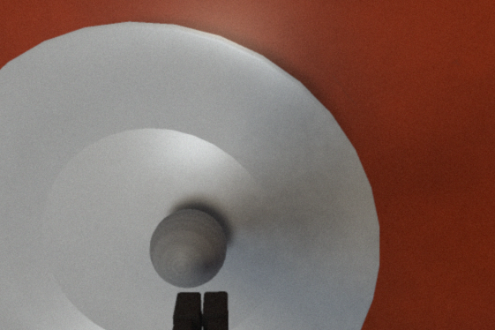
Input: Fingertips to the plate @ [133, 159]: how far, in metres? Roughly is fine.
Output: 0.10 m.
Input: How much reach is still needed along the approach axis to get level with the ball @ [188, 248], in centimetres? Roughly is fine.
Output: 3 cm.
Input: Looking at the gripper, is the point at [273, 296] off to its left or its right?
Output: Right.
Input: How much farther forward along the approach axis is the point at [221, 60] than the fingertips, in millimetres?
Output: 61 mm.
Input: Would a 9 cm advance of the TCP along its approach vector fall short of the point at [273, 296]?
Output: No.
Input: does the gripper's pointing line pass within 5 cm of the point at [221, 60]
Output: No.
